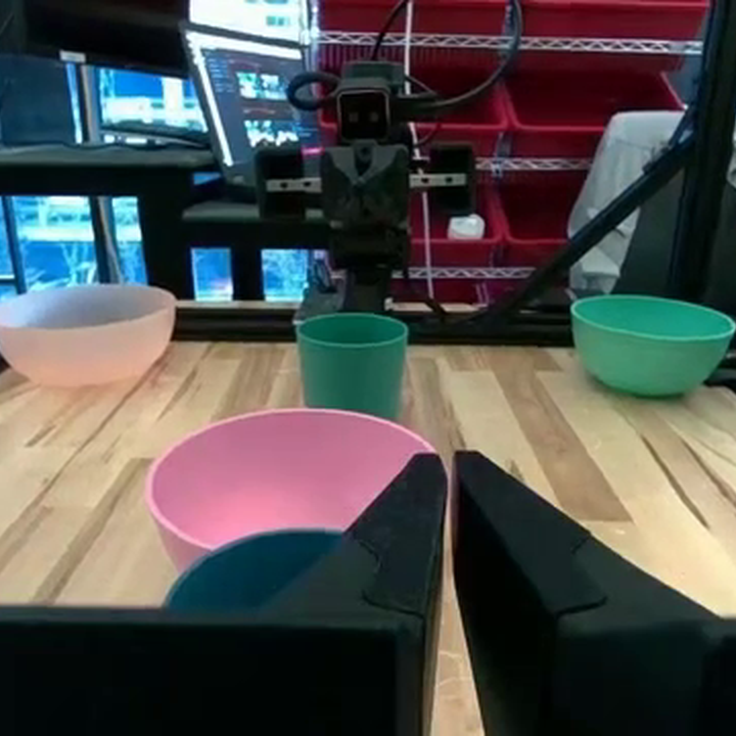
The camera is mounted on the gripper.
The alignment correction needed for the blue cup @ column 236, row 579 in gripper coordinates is 6.0 cm to the left and 8.8 cm down.
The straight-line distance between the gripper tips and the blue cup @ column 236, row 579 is 14.1 cm.
